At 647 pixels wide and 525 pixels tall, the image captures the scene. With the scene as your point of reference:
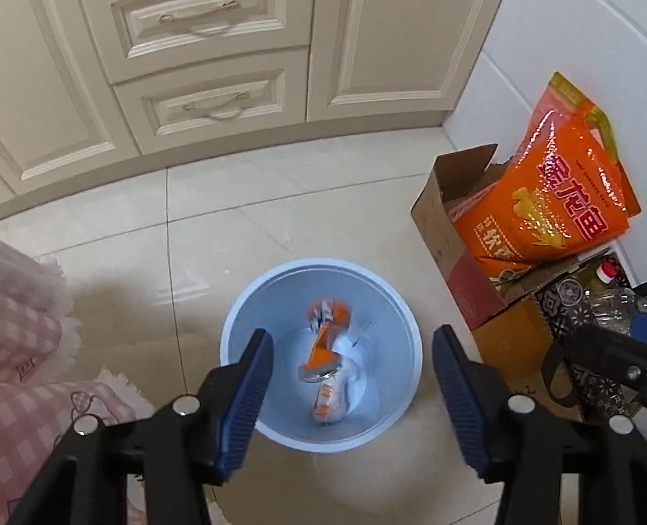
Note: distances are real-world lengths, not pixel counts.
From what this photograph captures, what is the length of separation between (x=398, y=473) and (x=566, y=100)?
2.456 ft

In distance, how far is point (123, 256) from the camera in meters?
0.740

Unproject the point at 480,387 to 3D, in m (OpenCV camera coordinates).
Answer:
(0.041, 0.034, 0.084)

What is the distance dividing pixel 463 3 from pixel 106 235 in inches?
38.10

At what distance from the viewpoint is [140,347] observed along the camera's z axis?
26.06 inches

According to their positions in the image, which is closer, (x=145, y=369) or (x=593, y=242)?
(x=593, y=242)

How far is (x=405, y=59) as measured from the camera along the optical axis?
69.5cm

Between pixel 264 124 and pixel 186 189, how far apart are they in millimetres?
248

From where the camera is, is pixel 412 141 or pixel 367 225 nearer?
pixel 367 225

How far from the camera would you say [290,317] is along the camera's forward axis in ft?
1.988

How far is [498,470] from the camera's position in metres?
0.062

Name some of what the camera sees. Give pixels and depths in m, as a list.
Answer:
- light blue trash bin (238, 322): 0.444 m

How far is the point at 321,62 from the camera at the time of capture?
66.1 centimetres

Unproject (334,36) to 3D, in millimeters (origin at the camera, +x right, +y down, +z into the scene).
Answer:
(14, -445, 605)

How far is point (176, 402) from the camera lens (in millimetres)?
79

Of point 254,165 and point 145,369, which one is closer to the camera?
point 145,369

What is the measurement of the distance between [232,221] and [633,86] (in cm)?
84.2

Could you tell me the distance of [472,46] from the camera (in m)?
0.676
